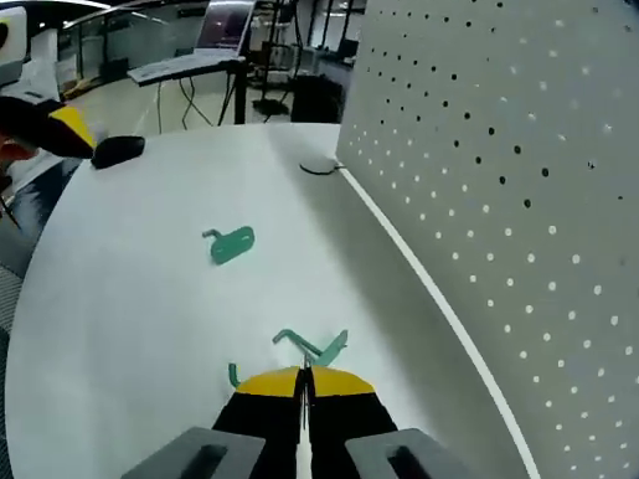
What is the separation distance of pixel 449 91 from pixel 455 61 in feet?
0.09

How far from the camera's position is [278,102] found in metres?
3.06

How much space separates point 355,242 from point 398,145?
4.35 inches

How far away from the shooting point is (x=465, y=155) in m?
0.18

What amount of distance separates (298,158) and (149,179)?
0.715ft

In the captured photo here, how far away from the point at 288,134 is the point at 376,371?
40.9 cm

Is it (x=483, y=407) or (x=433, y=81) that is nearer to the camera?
(x=483, y=407)

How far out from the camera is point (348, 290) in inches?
8.68

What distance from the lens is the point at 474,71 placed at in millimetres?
143

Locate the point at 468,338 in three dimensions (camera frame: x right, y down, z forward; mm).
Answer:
(137, 89, 200)

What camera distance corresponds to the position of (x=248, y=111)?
2819 millimetres

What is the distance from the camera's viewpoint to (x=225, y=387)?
0.14m

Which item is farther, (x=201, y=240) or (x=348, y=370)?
(x=201, y=240)

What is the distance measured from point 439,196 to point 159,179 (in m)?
0.33

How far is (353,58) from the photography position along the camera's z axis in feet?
7.04

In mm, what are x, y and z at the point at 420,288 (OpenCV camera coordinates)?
(97, 46, 236)

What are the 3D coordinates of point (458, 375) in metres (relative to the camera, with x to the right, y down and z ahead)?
(0.116, 0.110, 0.173)

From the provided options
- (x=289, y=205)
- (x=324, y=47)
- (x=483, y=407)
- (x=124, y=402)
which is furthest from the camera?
(x=324, y=47)

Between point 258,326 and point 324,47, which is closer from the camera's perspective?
point 258,326

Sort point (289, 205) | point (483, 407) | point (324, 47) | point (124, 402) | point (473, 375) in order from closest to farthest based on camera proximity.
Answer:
point (124, 402), point (483, 407), point (473, 375), point (289, 205), point (324, 47)

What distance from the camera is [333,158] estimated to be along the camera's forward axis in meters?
0.40

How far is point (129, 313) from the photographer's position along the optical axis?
0.16 metres

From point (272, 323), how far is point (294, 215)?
13.0cm
